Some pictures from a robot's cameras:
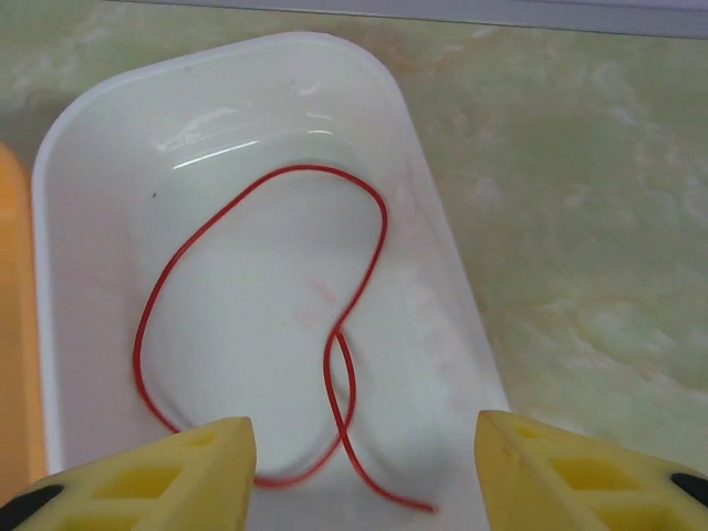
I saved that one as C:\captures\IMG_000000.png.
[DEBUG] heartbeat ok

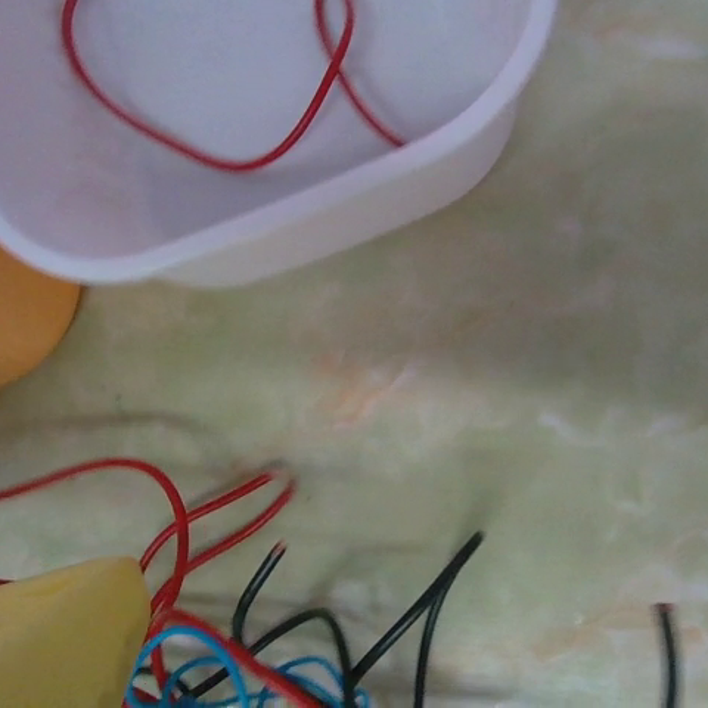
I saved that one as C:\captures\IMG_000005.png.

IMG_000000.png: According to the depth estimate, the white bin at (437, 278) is 18 cm from the camera.
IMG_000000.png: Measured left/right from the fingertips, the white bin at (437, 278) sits 3 cm to the right.
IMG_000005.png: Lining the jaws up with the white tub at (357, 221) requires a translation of 2 cm to the left and 4 cm up.
